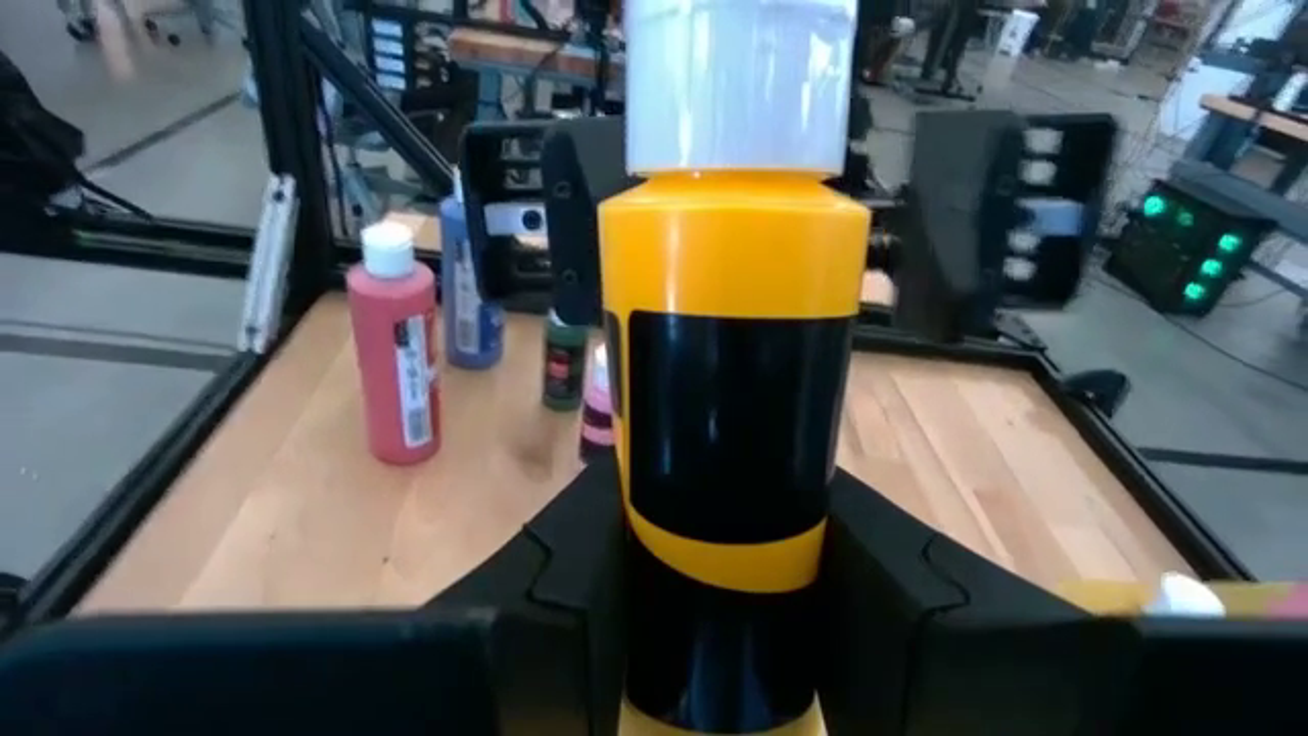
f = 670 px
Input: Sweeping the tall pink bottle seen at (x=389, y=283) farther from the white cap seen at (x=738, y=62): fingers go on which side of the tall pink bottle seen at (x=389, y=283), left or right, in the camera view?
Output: Right
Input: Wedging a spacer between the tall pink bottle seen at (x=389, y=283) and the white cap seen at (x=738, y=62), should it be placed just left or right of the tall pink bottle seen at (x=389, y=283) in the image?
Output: Right
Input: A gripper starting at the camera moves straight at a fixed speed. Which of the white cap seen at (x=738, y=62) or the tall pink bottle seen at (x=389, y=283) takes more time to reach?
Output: The tall pink bottle
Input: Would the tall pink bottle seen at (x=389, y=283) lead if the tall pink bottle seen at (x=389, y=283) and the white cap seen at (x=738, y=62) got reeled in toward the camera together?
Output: No
